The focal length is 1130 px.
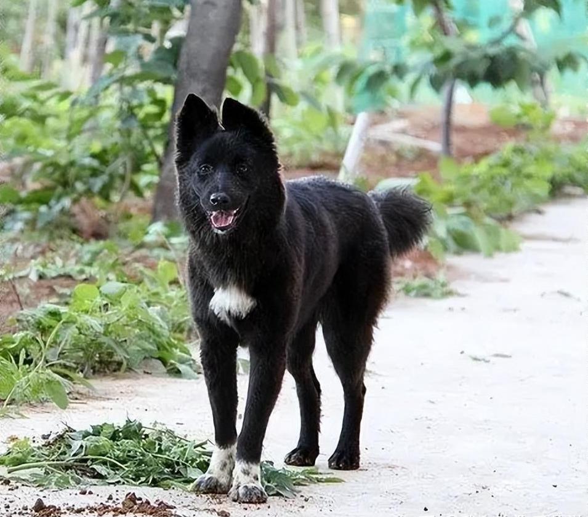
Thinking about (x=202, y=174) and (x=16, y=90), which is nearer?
(x=202, y=174)

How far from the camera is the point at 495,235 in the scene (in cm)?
1153

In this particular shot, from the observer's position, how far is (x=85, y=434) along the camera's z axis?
4.41 m

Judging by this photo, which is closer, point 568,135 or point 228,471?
point 228,471

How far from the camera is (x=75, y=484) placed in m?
4.01

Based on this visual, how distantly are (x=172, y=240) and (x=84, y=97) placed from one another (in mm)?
1941

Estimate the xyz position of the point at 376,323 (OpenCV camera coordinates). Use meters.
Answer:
(0.37, 0.29, 5.01)

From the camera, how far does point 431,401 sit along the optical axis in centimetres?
604

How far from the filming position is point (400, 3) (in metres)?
10.2

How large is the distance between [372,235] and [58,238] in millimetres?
5610

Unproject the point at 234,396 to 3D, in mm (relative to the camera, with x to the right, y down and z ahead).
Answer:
(-226, 528, 4320)

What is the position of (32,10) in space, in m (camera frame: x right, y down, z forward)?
(-4.48, -4.27, 19.36)

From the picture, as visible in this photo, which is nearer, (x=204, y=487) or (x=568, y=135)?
(x=204, y=487)

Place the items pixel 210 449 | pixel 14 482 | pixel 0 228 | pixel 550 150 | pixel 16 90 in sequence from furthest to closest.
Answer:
pixel 550 150 > pixel 16 90 > pixel 0 228 > pixel 210 449 > pixel 14 482

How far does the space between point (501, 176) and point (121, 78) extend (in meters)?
6.03

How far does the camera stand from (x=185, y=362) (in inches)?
255

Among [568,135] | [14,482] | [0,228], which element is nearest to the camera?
[14,482]

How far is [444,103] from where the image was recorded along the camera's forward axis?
52.4ft

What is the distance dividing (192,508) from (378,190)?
90.4 inches

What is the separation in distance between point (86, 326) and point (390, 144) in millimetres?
13701

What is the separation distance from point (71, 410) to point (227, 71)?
5093mm

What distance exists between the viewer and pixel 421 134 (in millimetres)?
21453

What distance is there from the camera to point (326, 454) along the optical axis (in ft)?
16.4
